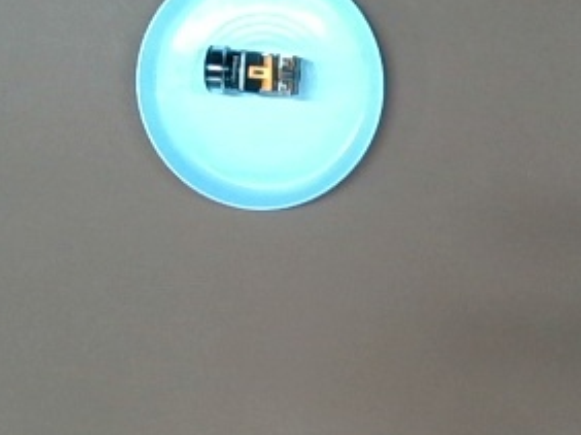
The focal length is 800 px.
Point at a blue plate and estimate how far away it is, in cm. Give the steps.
Location: (264, 132)
Edges: (137, 83), (384, 83)
Apparent size = 384 - 137 = 247 px
Actual size: about 18.6 cm
Depth = focal length * actual size / apparent size = 800 * 18.6 / 247 = 60.2 cm
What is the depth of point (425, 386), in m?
0.652
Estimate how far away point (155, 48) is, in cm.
59.9
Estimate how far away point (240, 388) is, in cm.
65.7
